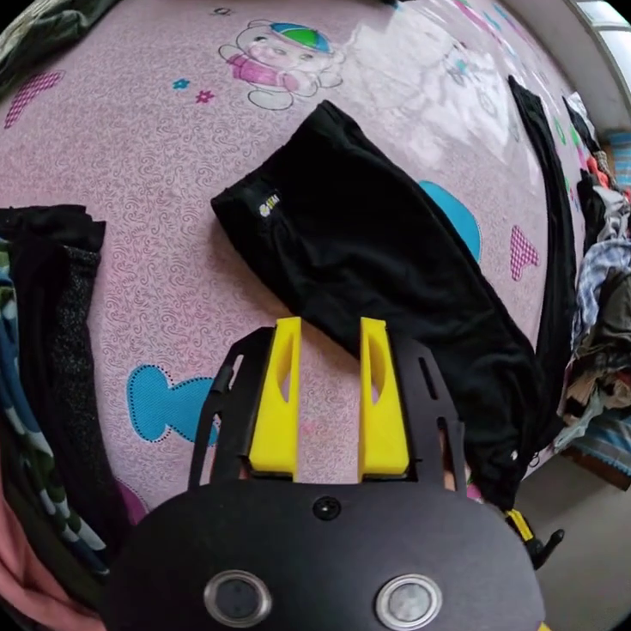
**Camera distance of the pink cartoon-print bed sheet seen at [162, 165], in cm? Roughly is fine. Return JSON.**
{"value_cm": 16}

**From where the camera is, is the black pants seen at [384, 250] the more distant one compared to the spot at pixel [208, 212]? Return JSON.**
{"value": true}

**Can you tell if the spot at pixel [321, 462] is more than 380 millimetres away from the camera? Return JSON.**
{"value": false}

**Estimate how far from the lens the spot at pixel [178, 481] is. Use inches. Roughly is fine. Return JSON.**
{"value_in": 8}

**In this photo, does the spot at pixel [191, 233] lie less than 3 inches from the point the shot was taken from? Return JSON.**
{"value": false}

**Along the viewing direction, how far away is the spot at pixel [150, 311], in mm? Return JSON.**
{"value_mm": 182}

